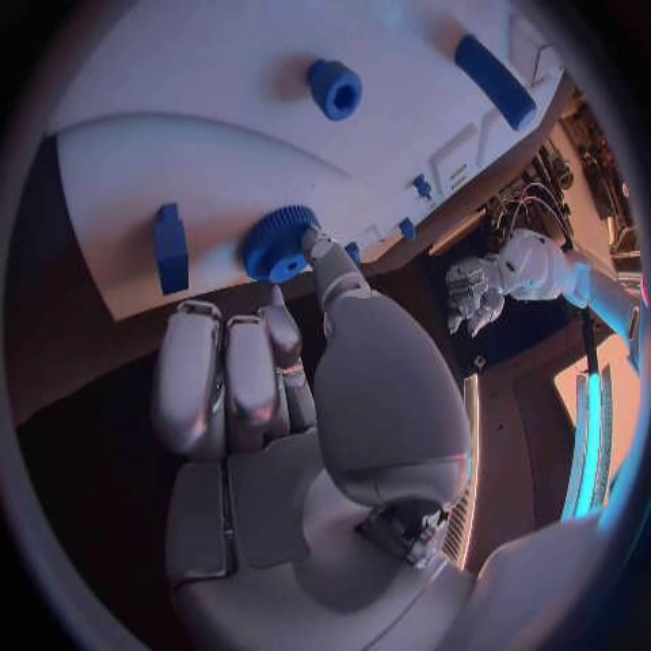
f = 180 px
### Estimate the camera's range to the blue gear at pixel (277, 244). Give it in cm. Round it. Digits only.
11

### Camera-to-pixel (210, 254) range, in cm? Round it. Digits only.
10

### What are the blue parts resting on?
A white surface

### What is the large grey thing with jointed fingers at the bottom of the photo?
It is a robot hand.

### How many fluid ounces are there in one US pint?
There are 16 US fluid ounces in one US pint.

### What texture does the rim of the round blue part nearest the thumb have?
Its rim is covered in fine, evenly spaced ridges.

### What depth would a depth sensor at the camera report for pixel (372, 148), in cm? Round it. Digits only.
9

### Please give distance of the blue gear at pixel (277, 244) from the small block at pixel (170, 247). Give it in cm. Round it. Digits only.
7

